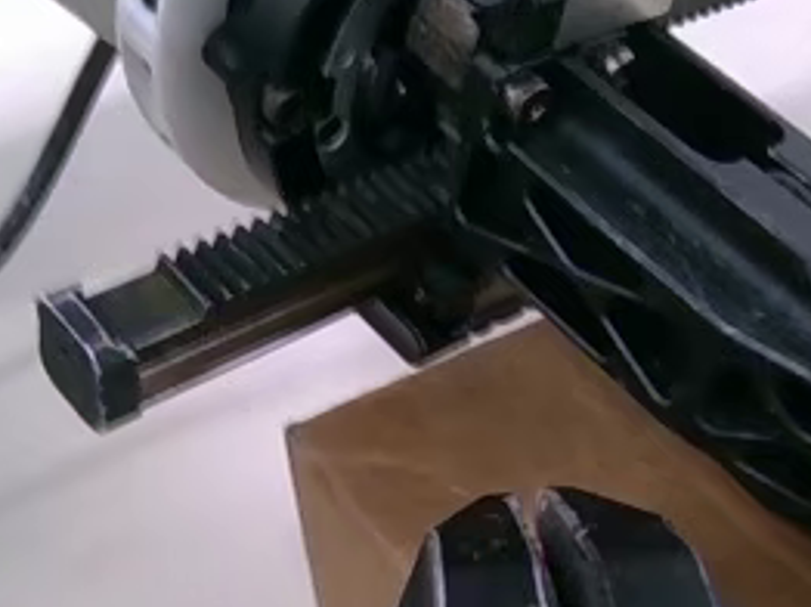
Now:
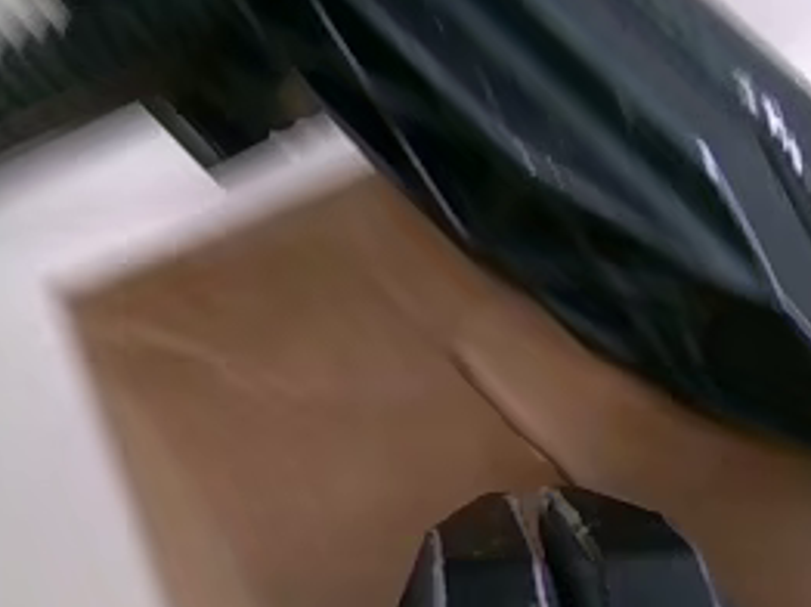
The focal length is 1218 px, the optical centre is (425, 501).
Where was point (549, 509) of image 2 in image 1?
on the gripper
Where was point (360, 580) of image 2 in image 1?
out of view
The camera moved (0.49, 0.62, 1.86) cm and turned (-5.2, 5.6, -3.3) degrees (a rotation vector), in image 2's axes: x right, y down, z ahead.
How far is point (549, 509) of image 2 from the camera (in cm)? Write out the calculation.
Match in image 1: it moves with the camera, so can't triangulate
Estimated depth ≈ 9.9 cm
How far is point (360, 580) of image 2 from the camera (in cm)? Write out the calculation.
Match in image 1: out of view, so can't triangulate
Estimated depth ≈ 11.5 cm
